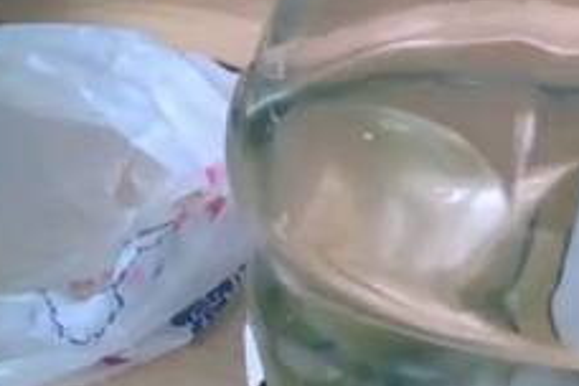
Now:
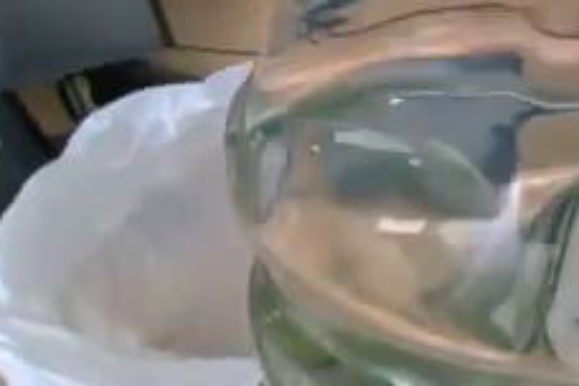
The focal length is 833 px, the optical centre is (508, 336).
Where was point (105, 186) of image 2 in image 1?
out of view
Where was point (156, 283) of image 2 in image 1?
out of view
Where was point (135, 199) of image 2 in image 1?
out of view
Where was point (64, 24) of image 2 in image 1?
out of view
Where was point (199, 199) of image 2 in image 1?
out of view
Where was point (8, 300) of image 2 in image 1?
out of view
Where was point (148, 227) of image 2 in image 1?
out of view
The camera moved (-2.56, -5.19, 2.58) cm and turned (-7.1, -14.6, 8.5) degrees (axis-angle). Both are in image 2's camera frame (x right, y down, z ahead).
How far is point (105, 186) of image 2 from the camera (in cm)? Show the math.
In image 1: out of view, so can't triangulate
Estimated depth ≈ 48.9 cm
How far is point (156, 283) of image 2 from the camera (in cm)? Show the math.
In image 1: out of view, so can't triangulate
Estimated depth ≈ 51.6 cm
